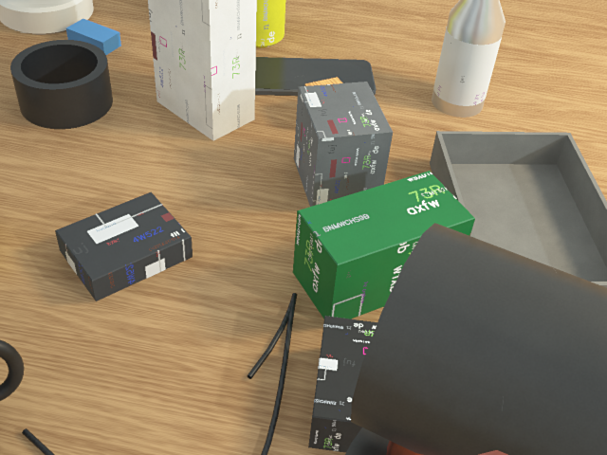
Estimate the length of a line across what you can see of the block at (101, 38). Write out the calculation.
Physical size ≈ 6.3 cm
Edges: (69, 26), (119, 46)
Size in pixels = √((119 − 69)² + (46 − 26)²) = 54 px
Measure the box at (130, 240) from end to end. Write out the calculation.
Physical size ≈ 9.3 cm
Edges: (72, 267), (175, 220)
Size in pixels = √((175 − 72)² + (267 − 220)²) = 113 px
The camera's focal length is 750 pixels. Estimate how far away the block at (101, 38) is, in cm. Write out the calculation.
Distance from the camera = focal length × physical size / size in pixels = 750 × 6.3 / 54 = 87.5 cm
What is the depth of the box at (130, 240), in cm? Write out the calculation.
Distance from the camera = focal length × physical size / size in pixels = 750 × 9.3 / 113 = 61.7 cm
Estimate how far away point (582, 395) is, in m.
0.231
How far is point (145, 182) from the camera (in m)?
0.715
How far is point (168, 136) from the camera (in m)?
0.770
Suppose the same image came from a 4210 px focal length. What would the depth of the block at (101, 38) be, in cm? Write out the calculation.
Distance from the camera = focal length × physical size / size in pixels = 4210 × 6.3 / 54 = 491.2 cm
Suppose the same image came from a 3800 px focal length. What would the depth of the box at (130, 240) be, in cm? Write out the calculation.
Distance from the camera = focal length × physical size / size in pixels = 3800 × 9.3 / 113 = 312.7 cm
